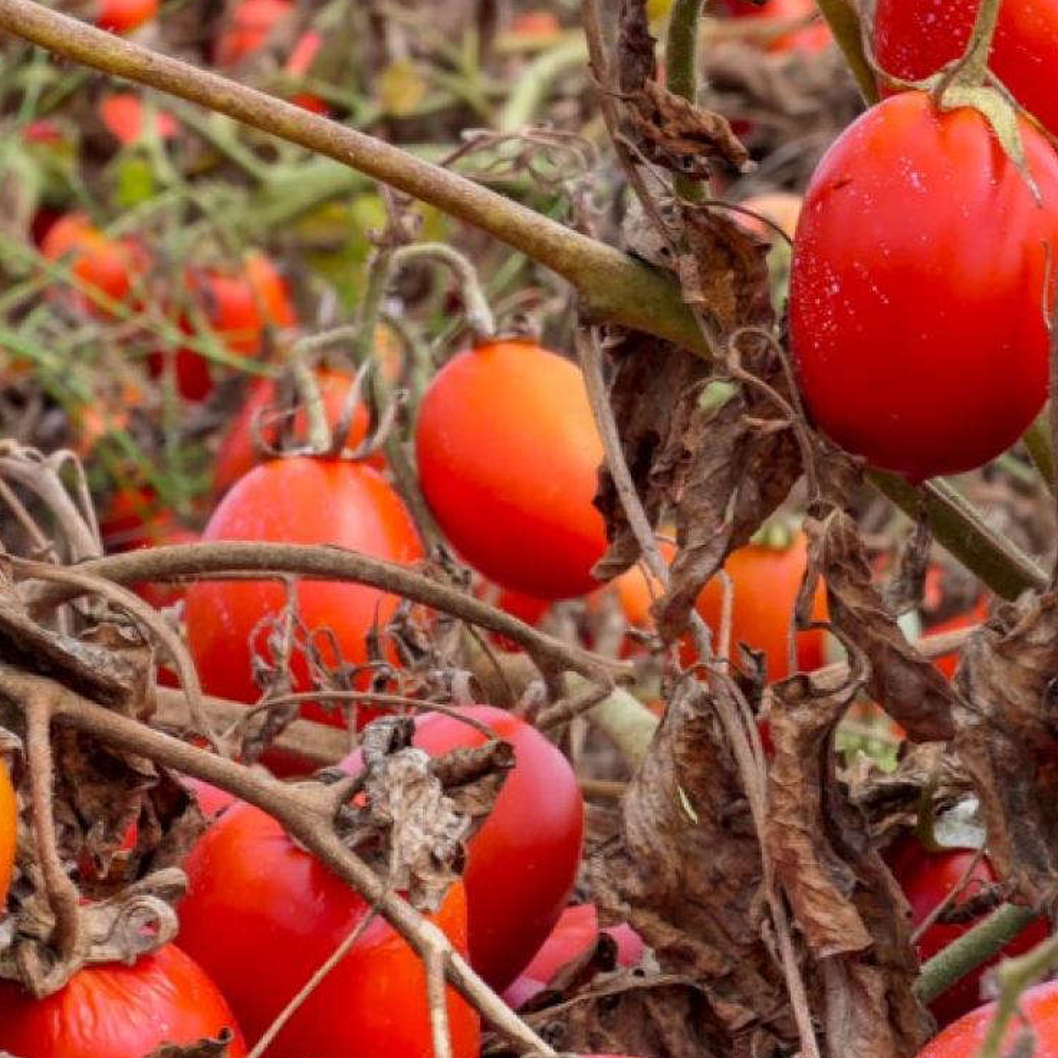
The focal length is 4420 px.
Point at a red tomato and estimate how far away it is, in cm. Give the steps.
Location: (926, 289)
Endpoints: (909, 475), (932, 102)
Size in pixels = sqrt((932 - 909)^2 + (475 - 102)^2) = 374 px
True size: about 6.5 cm
Depth = focal length * true size / size in pixels = 4420 * 6.5 / 374 = 76.8 cm
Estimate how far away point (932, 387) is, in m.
0.772
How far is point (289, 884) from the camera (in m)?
0.799
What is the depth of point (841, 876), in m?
0.800
